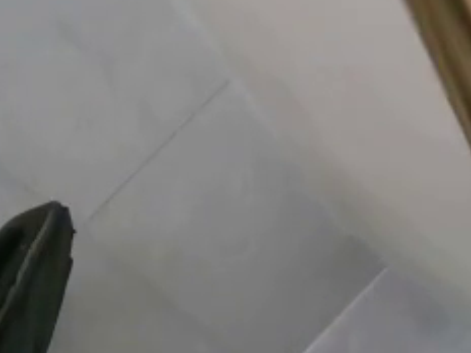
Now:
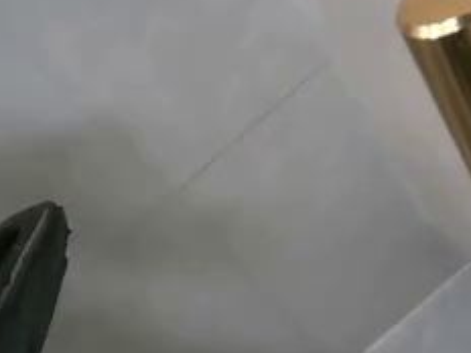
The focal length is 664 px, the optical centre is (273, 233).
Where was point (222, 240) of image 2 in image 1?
[135, 269]
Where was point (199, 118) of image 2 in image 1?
[98, 151]
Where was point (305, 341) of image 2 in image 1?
out of view
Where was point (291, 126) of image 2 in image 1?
[194, 151]
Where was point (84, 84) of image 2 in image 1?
out of view
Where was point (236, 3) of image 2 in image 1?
[123, 33]
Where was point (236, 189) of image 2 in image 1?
[144, 218]
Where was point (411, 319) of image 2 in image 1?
[337, 327]
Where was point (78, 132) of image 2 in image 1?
out of view
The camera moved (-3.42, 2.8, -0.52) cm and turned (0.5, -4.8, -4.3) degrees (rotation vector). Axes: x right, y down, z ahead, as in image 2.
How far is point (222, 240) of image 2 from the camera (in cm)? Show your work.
Match in image 1: (135, 269)
Lens distortion: small
Without the rotation = (135, 269) rotated by (-0.5, 4.8, 4.3) degrees = (190, 266)
Parallax in x = 190 - 222 = -32 px
Pixels from centre = 190 - 273 = -83 px
Depth = (focal length * move right - pixels from centre * move ahead) / parallax = (664 * (-3.42) - (-83) * (-0.52)) / (-32) = (-2270.88 - 43.16) / (-32) = -2314.04 / (-32) = 72.3 cm
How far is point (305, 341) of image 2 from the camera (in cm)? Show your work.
Match in image 1: out of view, so can't triangulate
Estimated depth ~ 84.5 cm
